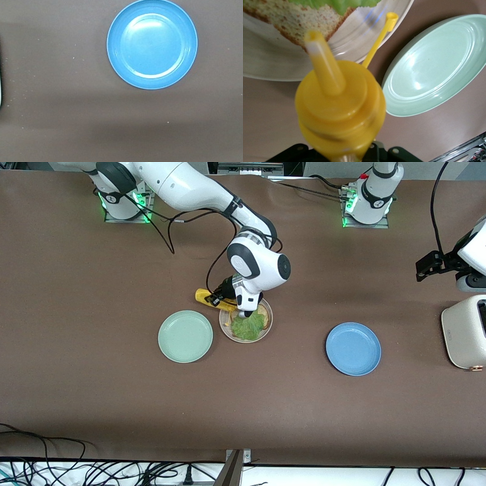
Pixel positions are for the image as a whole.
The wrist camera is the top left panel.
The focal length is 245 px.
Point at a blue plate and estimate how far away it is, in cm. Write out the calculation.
Pixel: (153, 43)
Endpoints: (106, 44), (197, 44)
Size in pixels = 197 - 106 = 91 px
True size ≈ 20.0 cm
Distance = focal length × true size / size in pixels = 245 × 20.0 / 91 = 53.8 cm
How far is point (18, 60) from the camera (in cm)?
56.6
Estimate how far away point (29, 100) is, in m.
0.582
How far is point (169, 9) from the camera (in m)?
0.527
